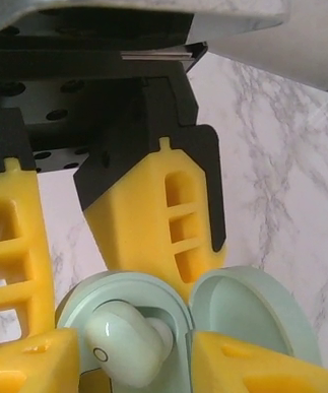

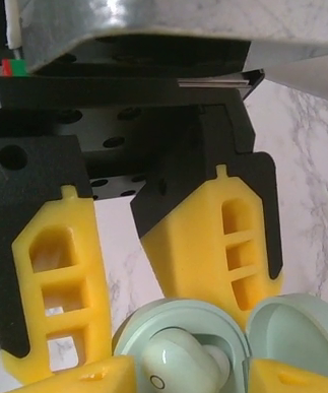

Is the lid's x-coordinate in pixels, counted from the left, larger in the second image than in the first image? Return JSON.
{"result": "yes"}
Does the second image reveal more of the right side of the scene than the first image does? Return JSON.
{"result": "no"}
